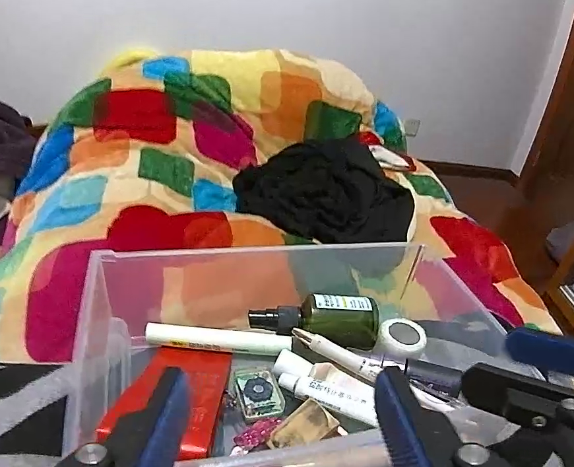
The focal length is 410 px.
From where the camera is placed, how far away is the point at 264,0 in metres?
1.440

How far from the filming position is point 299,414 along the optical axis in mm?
219

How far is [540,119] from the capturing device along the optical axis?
2.019m

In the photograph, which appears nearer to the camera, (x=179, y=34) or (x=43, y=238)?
(x=43, y=238)

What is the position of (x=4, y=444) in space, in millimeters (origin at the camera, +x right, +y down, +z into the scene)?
(-168, 120, 172)

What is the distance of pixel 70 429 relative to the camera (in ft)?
0.443

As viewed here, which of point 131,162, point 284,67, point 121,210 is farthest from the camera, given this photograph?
point 284,67

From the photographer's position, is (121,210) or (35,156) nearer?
(121,210)

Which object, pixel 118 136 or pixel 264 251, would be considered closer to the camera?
pixel 264 251

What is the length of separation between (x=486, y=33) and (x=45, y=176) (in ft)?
6.640

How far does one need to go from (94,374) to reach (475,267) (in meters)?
0.603

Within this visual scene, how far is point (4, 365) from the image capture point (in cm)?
24.3

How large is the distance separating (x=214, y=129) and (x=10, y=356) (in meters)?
0.558

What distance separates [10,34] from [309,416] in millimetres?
1733

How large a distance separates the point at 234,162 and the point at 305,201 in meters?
0.198

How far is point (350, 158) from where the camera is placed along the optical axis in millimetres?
792

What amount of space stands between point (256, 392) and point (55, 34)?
1.626m

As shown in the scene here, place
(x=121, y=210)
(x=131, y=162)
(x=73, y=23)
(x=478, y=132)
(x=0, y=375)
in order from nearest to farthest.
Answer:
(x=0, y=375) < (x=121, y=210) < (x=131, y=162) < (x=73, y=23) < (x=478, y=132)

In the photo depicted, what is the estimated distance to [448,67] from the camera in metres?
1.807

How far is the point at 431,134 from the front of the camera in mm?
2056

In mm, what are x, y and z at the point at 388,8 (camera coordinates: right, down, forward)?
(442, -1001, 1562)

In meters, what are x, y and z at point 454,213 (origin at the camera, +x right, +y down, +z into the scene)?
(0.325, -0.043, 0.745)

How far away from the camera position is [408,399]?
0.094 metres
